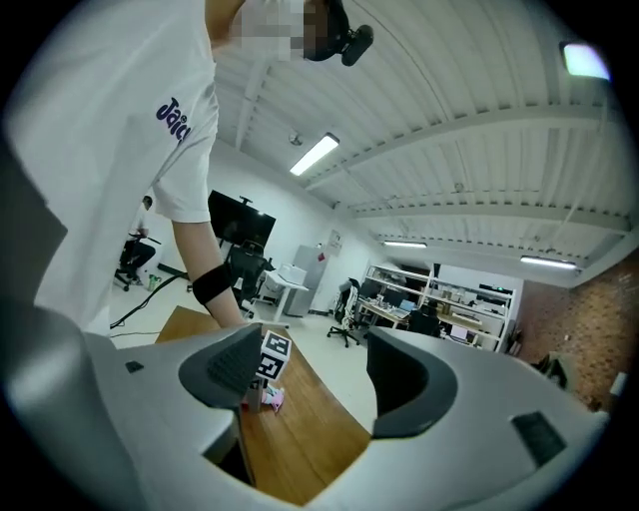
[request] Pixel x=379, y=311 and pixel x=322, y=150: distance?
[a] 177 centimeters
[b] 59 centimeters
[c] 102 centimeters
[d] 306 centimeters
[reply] d
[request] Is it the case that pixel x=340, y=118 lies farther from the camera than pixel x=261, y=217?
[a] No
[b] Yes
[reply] a
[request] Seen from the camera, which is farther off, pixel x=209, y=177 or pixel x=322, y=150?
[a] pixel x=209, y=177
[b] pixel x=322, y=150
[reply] a
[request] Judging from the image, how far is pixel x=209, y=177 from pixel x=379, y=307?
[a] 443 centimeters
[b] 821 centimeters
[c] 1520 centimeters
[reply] a
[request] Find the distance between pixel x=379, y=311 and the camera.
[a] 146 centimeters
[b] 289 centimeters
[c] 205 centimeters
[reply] b
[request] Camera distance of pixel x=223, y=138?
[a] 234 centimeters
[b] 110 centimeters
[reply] a
